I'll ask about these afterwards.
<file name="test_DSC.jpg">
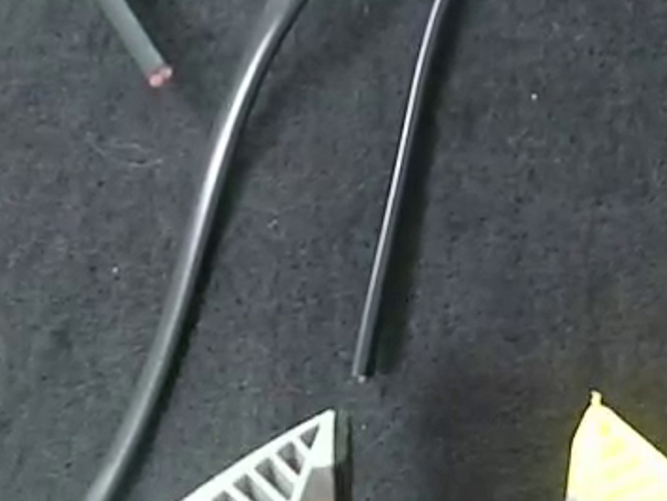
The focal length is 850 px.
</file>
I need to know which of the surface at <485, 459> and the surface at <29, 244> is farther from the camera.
the surface at <29, 244>

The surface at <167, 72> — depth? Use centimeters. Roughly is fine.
~14 cm

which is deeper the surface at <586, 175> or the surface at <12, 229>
the surface at <12, 229>

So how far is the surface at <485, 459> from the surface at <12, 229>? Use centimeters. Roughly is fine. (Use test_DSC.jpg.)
~9 cm

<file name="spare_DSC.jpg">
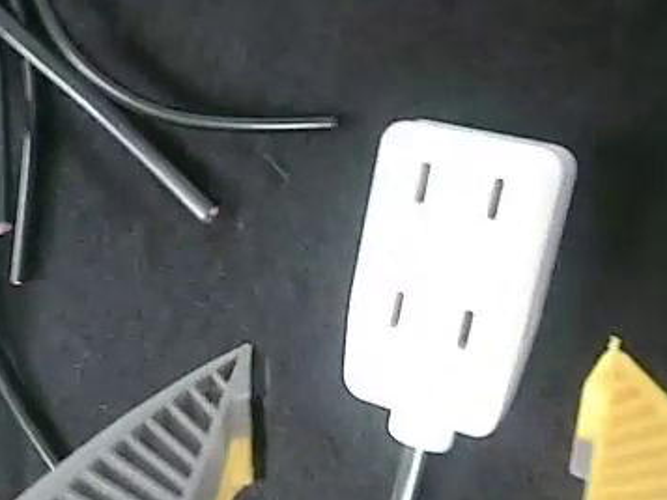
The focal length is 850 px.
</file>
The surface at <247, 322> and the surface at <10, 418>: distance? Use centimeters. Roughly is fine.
~6 cm

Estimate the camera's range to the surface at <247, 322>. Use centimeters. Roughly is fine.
~17 cm

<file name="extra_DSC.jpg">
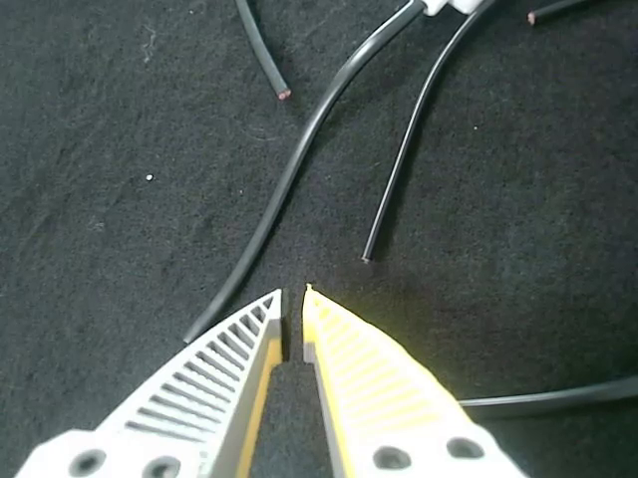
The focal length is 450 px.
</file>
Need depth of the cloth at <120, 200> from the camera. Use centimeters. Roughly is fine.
~17 cm

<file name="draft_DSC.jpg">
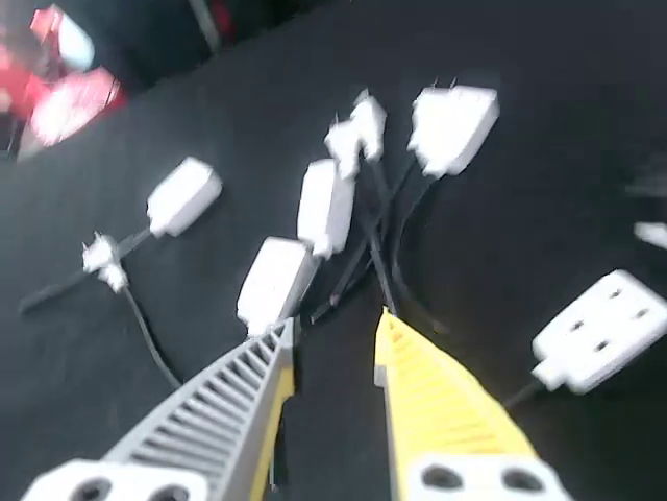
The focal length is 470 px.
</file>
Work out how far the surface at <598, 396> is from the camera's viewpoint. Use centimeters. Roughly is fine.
~21 cm

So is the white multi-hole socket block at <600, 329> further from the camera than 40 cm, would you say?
no

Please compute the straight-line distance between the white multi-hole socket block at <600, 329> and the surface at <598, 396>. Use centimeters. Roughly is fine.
~3 cm

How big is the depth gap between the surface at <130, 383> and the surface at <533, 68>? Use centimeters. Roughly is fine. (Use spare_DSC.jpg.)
~3 cm

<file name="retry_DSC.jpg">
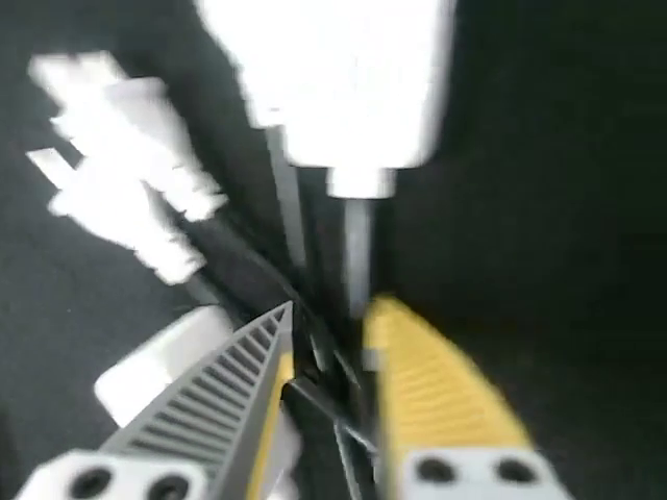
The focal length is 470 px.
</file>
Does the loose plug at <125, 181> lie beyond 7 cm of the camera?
yes

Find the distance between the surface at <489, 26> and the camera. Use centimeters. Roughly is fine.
~10 cm

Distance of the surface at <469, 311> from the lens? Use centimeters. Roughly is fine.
~11 cm

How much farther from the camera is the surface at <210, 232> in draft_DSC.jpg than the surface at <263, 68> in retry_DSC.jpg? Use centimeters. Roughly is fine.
23 cm

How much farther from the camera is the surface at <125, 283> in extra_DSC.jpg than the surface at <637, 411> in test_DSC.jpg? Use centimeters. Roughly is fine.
4 cm

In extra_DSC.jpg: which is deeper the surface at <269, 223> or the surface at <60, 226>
the surface at <60, 226>

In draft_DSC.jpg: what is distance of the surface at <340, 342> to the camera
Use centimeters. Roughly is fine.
~26 cm

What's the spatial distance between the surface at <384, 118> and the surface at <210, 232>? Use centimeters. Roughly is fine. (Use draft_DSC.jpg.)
~14 cm

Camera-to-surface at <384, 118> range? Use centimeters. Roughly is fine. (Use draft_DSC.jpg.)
~33 cm

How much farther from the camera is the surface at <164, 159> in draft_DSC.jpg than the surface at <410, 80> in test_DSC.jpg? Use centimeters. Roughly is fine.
25 cm

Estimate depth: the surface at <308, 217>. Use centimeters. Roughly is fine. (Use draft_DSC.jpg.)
~28 cm

